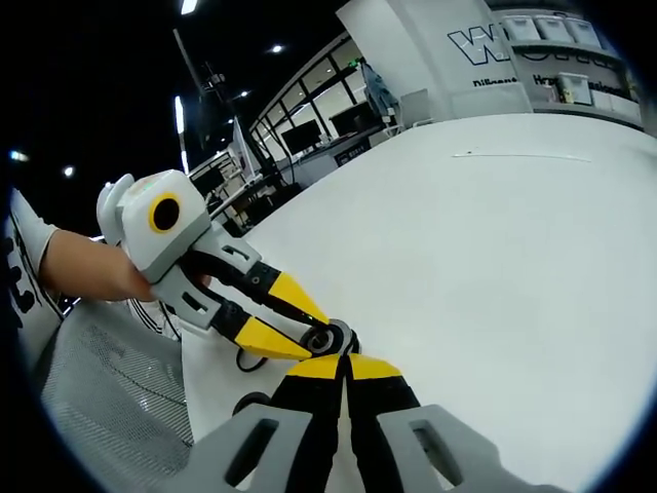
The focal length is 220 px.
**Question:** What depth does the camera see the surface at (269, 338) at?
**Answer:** approx. 12.5 centimetres

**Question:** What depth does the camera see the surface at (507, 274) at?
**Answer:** approx. 12.5 centimetres

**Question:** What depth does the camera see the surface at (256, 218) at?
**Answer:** approx. 300.3 centimetres

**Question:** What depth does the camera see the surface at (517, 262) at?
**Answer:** approx. 12.6 centimetres

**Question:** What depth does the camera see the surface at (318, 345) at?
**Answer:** approx. 13.7 centimetres

